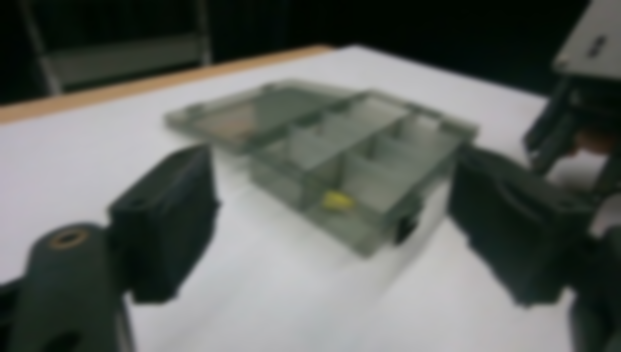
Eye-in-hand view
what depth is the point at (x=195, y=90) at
About 44.0 cm.
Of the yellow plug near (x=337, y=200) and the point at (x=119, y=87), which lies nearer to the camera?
The yellow plug near (x=337, y=200).
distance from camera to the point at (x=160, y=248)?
About 7.0 cm.
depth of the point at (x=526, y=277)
About 7.5 cm.
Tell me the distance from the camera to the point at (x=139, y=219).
About 6.6 cm.
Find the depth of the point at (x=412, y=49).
About 110.0 cm.
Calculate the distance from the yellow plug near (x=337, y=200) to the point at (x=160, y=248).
About 14.9 cm.
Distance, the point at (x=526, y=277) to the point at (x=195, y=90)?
About 44.5 cm.
